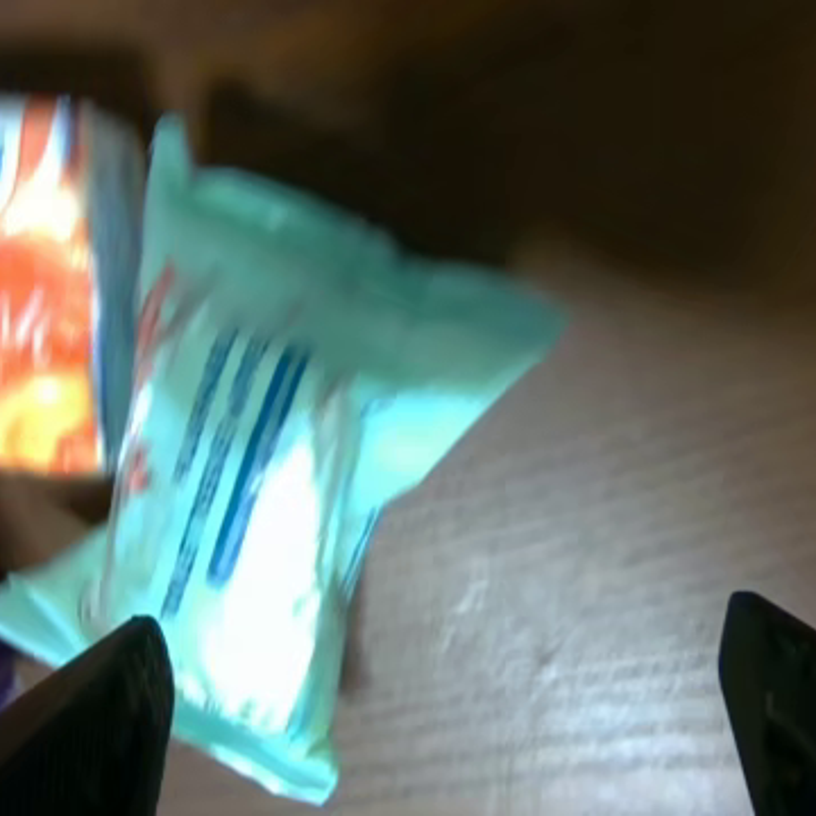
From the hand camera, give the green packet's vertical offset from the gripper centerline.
0.028 meters up.
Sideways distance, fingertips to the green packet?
0.016 meters left.
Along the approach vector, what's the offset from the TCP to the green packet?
Approx. 0.044 meters.
